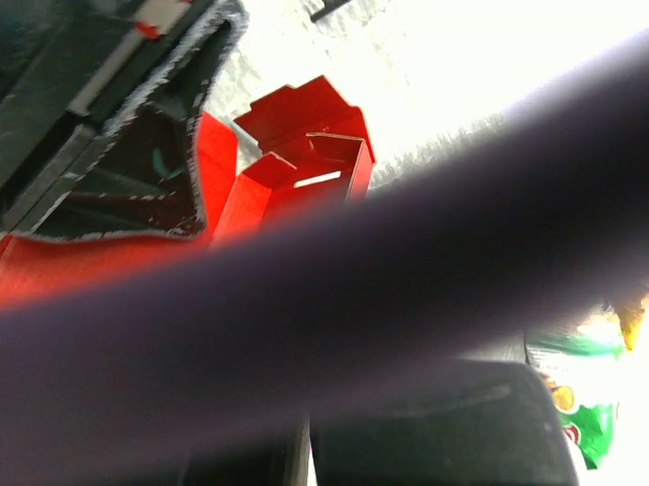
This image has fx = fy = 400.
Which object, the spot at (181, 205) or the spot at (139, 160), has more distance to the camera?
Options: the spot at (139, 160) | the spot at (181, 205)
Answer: the spot at (181, 205)
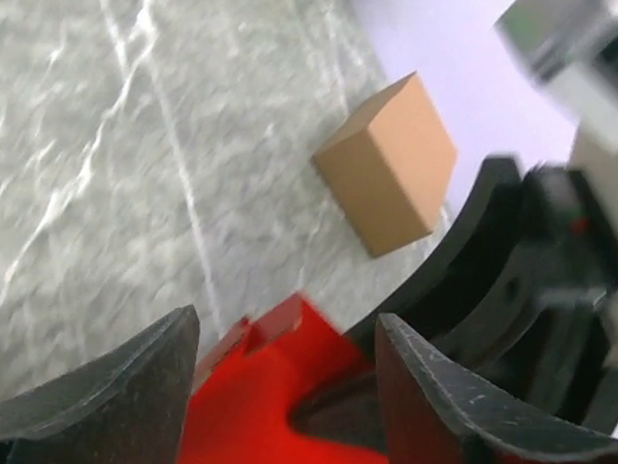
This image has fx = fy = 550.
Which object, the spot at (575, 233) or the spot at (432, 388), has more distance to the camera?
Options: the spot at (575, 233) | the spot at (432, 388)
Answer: the spot at (575, 233)
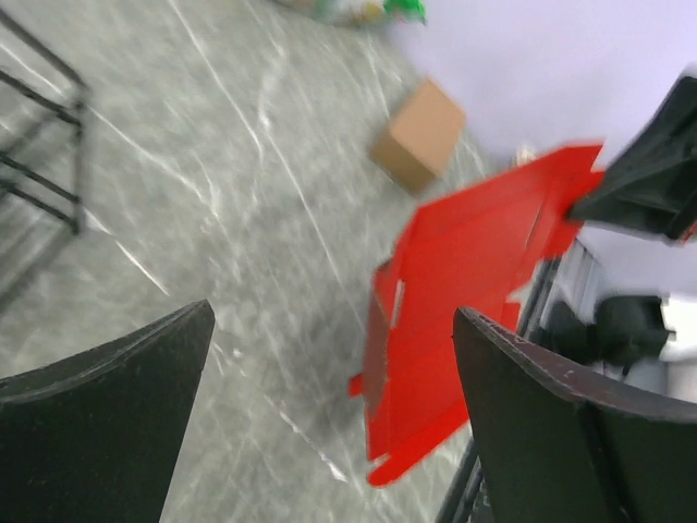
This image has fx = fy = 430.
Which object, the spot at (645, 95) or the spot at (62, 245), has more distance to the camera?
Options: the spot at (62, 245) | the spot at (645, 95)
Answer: the spot at (645, 95)
